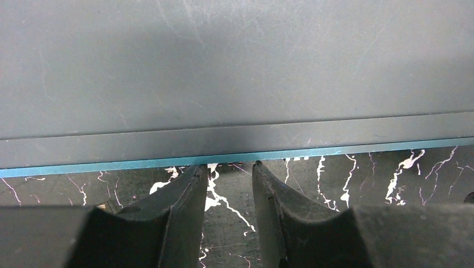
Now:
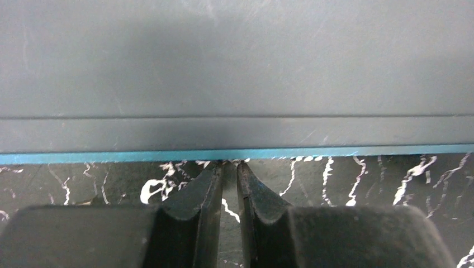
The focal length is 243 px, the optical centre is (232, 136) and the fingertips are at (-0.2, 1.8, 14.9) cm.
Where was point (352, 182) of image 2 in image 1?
[345, 177]
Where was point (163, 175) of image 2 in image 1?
[168, 177]
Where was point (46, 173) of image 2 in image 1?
[64, 181]
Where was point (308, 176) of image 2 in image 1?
[302, 173]
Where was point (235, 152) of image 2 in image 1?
[227, 156]
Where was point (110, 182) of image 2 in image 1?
[122, 186]
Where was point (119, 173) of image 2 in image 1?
[129, 178]
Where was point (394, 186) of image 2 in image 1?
[386, 179]
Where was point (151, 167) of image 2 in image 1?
[157, 171]
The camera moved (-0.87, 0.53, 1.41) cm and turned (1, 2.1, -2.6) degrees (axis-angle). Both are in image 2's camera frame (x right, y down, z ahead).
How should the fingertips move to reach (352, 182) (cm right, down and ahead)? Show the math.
Same point in image 1: (345, 177)
Lens distortion: small
Without the rotation = (345, 177) rotated by (-1, -2.1, 2.6) degrees = (333, 186)
Parallax in x = 333 - 352 = -19 px
Pixels from centre = 333 - 232 = 101 px
Depth = (focal length * move right - pixels from centre * move ahead) / parallax = (243 * (-0.87) - 101 * 1.41) / (-19) = (-211.41 - 142.41) / (-19) = -353.82 / (-19) = 18.6 cm
Right of the camera = (x - centre x) * depth / focal length = (352 - 232) * 18.6 / 243 = 9.2 cm
Down from the camera = (y - centre y) * depth / focal length = (182 - 136) * 18.6 / 243 = 3.5 cm
From the fingertips = (right, down, depth) - fingertips = (9.2, 3.5, 18.6) - (-0.2, 1.8, 14.9) = (9.4, 1.7, 3.7) cm
Between the fingers? no
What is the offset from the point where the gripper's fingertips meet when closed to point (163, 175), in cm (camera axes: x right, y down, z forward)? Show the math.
Same point in image 1: (168, 177)
Lens distortion: small
Without the rotation = (168, 177) rotated by (-1, -2.1, 2.6) degrees = (156, 179)
Parallax in x = 156 - 163 = -7 px, too small to triangulate
Depth: about 16.2 cm
Right of the camera = (x - centre x) * depth / focal length = (163 - 232) * 16.2 / 243 = -4.6 cm
Down from the camera = (y - centre y) * depth / focal length = (175 - 136) * 16.2 / 243 = 2.6 cm
From the fingertips = (right, down, depth) - fingertips = (-4.6, 2.6, 16.2) - (-0.2, 1.8, 14.9) = (-4.4, 0.8, 1.3) cm
Between the fingers? maybe
